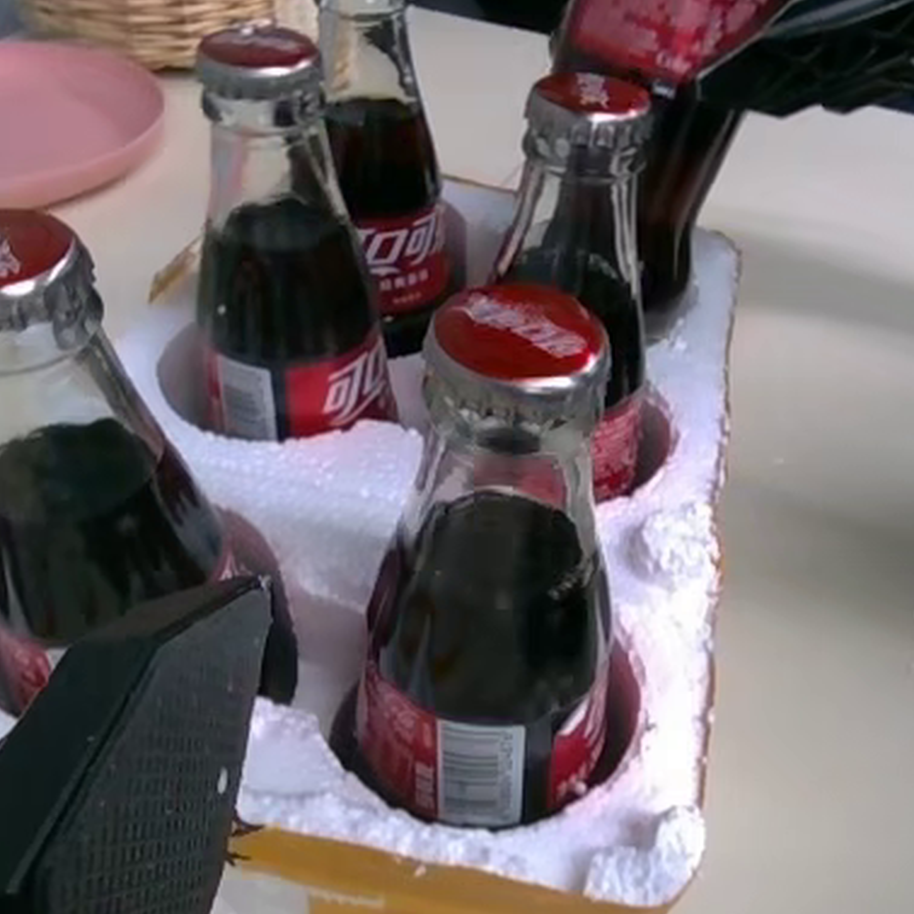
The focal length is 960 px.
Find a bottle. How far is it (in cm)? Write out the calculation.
Pixel: (284, 303)
Endpoints: (229, 29), (303, 436)
Size in pixels = √((303 − 229)² + (436 − 29)²) = 414 px
Physical size ≈ 9.6 cm
Distance from the camera = focal length × physical size ÷ size in pixels = 960 × 9.6 ÷ 414 = 22.3 cm
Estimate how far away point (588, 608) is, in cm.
17.5
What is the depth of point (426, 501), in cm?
16.1
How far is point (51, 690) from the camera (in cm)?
7.2
